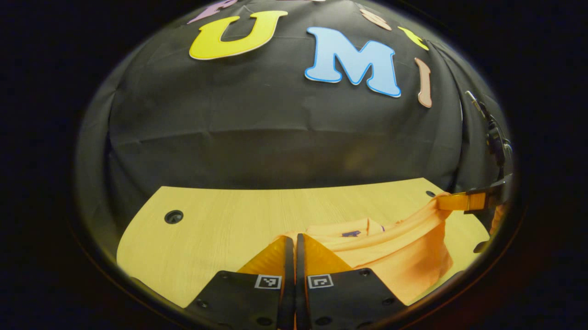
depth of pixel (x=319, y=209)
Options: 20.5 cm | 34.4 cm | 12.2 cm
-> 34.4 cm
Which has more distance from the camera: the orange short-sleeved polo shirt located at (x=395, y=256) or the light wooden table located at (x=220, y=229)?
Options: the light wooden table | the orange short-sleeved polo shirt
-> the light wooden table
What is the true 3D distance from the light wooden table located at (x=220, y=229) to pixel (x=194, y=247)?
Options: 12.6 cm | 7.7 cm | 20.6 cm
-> 7.7 cm
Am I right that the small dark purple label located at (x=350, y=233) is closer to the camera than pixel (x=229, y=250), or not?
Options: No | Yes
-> No
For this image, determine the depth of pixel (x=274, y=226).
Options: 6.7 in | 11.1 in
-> 11.1 in
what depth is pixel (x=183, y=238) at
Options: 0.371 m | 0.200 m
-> 0.200 m
